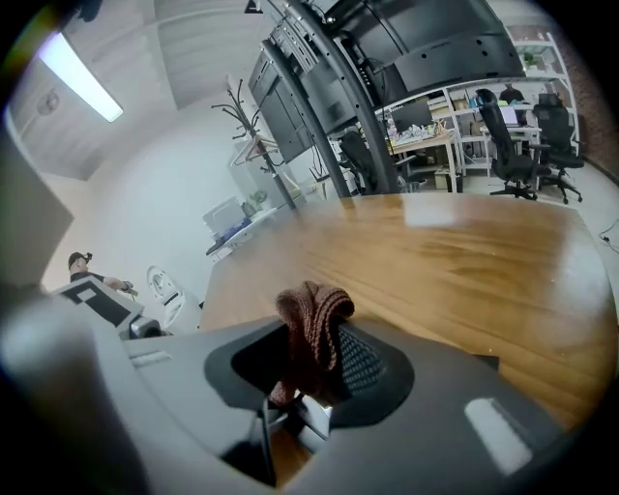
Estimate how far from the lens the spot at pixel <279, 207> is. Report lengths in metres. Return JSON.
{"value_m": 1.69}
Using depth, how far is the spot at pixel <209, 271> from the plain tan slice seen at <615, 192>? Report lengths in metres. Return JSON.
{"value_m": null}
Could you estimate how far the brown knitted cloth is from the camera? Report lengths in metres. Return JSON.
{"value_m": 0.09}
